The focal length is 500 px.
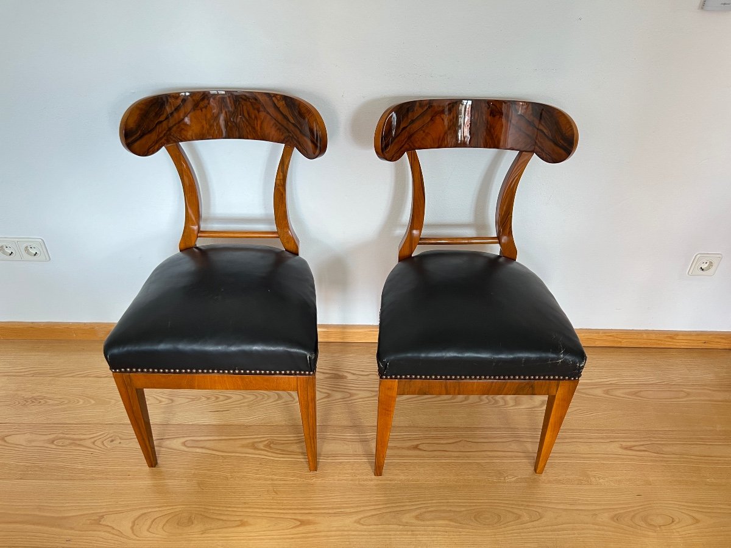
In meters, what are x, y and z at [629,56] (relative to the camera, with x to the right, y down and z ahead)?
(0.65, -0.54, 1.22)

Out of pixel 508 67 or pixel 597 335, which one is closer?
pixel 508 67

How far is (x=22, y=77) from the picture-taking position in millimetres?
1260

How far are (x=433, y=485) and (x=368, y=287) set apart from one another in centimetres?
63

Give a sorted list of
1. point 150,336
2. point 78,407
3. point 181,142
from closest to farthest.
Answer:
point 150,336, point 181,142, point 78,407

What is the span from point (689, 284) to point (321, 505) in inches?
53.2

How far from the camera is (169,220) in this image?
58.7 inches

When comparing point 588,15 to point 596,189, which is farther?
point 596,189

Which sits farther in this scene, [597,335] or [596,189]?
[597,335]

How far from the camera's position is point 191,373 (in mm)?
1111

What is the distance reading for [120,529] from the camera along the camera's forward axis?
120cm

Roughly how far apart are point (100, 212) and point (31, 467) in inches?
28.6

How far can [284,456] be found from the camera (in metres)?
1.37

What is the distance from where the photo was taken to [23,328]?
1.73 m

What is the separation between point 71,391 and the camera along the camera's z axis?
1554 mm

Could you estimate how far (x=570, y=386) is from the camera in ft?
3.72

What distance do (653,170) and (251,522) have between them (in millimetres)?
1429

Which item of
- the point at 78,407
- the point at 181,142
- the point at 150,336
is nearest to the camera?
the point at 150,336

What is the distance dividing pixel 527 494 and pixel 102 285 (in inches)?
56.9

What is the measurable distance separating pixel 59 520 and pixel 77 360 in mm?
600

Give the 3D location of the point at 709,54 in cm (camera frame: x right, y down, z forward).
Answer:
(85, -54, 122)

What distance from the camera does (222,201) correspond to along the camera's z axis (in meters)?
1.45

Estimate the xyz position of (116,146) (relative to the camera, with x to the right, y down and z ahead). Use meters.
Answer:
(-0.68, -0.35, 1.36)
